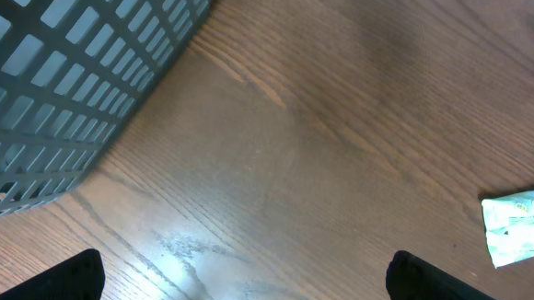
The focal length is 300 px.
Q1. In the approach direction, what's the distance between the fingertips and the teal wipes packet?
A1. 22.1 centimetres

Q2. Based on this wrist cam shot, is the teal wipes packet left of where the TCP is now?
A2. no

